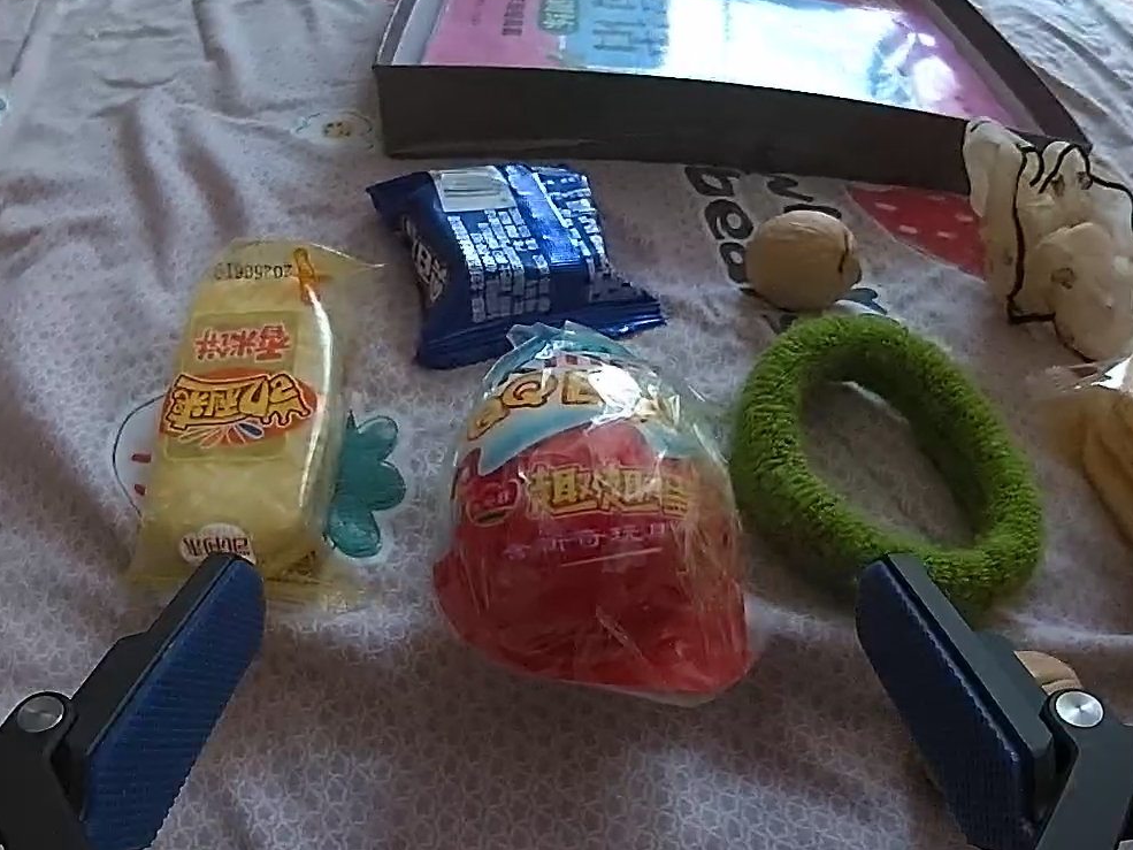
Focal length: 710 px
<question>What width must the gripper clear to close on the red snack bag near (596,537)? (in inches) Tell me briefly.</question>
<answer>2.0 inches, roughly.</answer>
